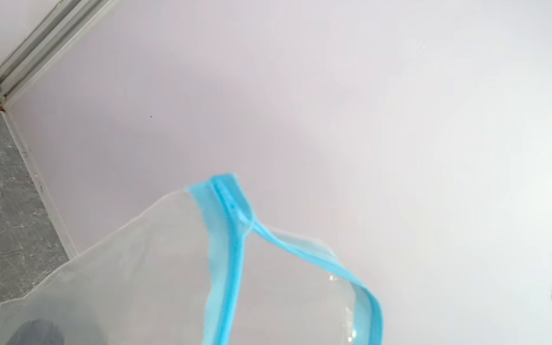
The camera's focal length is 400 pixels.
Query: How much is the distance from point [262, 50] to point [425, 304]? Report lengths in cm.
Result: 36.5
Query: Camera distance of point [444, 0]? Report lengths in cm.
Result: 50.9
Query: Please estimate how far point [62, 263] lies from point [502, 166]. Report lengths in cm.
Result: 56.5
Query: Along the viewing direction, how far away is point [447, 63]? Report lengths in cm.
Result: 51.3
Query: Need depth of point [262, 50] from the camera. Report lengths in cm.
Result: 54.3
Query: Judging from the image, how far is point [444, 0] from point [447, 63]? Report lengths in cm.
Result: 6.3
